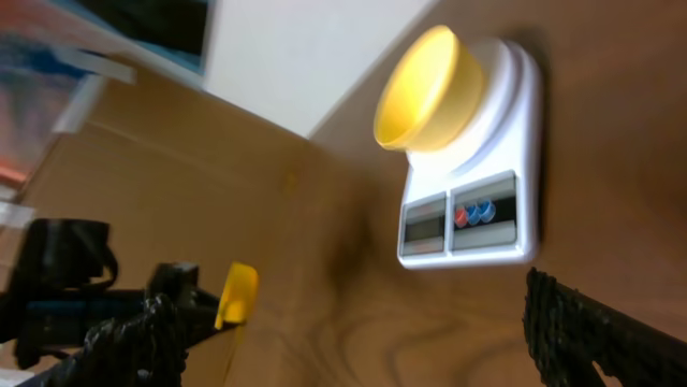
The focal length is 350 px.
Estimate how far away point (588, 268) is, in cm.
20.2
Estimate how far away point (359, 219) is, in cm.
52.2
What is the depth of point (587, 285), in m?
0.199
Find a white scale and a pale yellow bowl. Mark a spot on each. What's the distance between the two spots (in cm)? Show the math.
White scale: at (470, 195), depth ≈ 28.8 cm
Pale yellow bowl: at (435, 101), depth ≈ 27.0 cm
Offset in the image plane ≈ 8.0 cm
Depth offset = 28.8 - 27.0 = 1.8 cm
Total distance = sqrt(offset in the image plane^2 + depth offset^2) = sqrt(8.0^2 + 1.8^2) = 8.2 cm
